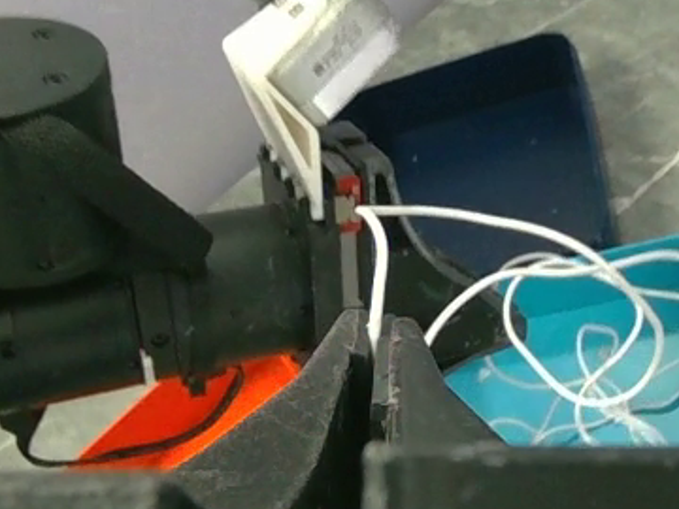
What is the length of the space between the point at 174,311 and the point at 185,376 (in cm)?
2.7

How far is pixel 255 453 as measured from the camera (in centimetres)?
8.5

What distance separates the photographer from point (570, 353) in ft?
1.55

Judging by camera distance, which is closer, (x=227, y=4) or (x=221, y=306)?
(x=221, y=306)

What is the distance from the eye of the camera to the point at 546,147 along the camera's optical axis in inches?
22.12

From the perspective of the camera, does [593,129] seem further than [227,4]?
No

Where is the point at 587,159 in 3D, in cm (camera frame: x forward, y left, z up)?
(53.9, -16.8, 6.5)

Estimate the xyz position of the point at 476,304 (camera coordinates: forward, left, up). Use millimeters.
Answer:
(329, -56, -20)

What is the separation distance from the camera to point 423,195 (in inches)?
23.33

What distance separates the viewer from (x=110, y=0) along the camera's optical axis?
589 millimetres

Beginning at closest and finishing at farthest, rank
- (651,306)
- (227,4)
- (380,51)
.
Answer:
(380,51), (651,306), (227,4)

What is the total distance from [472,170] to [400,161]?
62mm

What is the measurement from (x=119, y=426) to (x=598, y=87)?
15.73 inches

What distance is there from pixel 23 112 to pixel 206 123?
47.4cm

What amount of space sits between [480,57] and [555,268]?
0.18m

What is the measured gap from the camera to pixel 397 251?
0.30 m

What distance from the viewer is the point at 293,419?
0.10 meters

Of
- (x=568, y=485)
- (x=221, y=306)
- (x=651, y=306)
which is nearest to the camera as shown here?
(x=568, y=485)

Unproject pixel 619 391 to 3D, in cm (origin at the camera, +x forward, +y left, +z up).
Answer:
(44.7, -15.7, -7.6)

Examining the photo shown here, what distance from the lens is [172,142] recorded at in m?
0.67

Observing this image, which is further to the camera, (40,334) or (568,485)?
(40,334)

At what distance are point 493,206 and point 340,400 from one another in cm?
47.2

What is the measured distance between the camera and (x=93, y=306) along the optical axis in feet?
0.87
